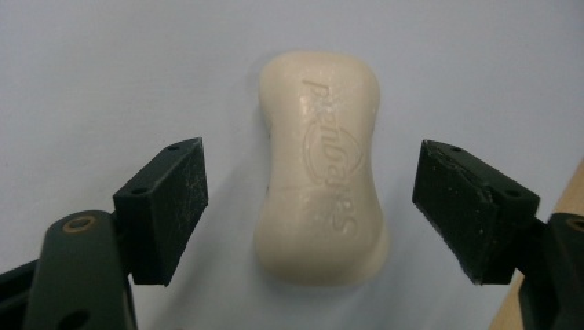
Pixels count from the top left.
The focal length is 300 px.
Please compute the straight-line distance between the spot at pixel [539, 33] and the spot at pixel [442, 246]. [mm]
About 142 millimetres.
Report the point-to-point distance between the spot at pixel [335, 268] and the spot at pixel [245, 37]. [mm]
About 115 millimetres.
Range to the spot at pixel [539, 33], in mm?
About 174 millimetres.
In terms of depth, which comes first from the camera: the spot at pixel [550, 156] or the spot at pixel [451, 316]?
The spot at pixel [451, 316].
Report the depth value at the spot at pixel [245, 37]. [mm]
About 147 millimetres.
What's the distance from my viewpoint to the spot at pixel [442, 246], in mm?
About 140 millimetres.
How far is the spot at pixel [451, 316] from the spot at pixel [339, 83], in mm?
About 115 millimetres.
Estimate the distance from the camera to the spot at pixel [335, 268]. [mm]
About 105 millimetres.
